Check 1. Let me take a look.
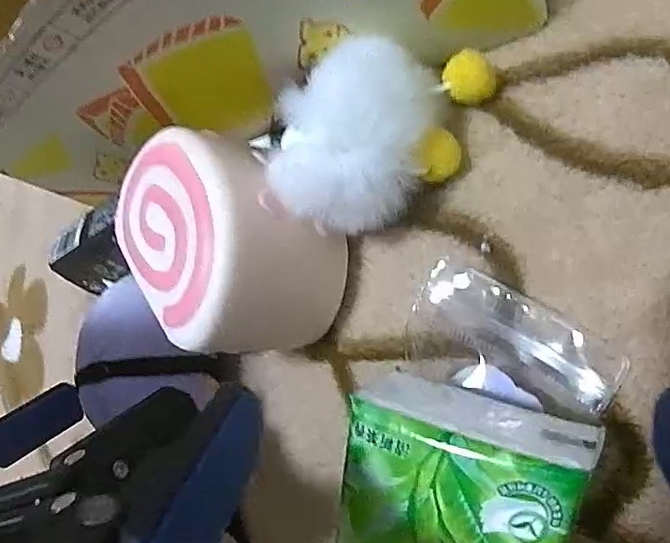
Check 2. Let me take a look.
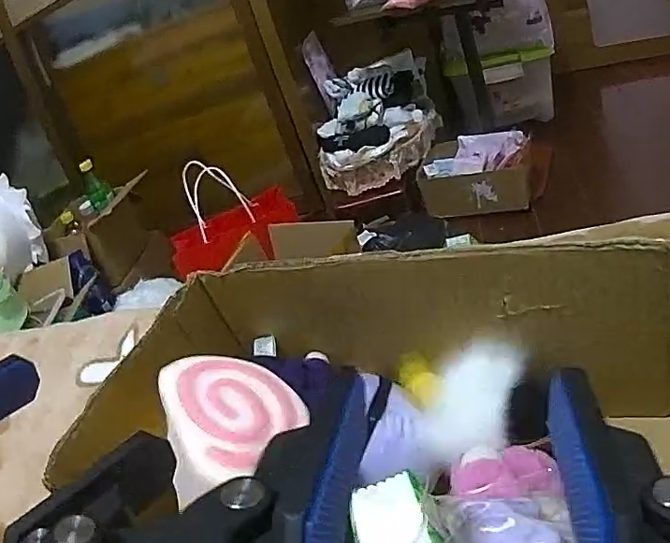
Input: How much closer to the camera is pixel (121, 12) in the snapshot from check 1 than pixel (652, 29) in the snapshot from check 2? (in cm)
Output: 148 cm
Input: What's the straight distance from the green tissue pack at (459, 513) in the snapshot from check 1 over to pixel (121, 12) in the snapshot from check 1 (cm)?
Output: 16 cm
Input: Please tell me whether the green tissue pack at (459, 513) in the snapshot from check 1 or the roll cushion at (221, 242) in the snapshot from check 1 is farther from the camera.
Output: The roll cushion
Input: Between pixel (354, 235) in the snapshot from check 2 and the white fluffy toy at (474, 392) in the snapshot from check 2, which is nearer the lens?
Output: The white fluffy toy at (474, 392) in the snapshot from check 2
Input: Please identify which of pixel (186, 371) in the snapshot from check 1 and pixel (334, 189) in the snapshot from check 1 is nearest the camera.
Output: Pixel (334, 189) in the snapshot from check 1
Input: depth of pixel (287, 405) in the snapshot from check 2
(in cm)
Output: 22 cm
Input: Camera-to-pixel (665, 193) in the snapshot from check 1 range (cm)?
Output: 13 cm
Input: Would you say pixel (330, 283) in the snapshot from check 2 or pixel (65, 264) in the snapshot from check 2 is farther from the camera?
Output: Pixel (65, 264) in the snapshot from check 2
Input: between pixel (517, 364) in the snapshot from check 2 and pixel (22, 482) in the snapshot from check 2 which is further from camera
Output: Pixel (22, 482) in the snapshot from check 2
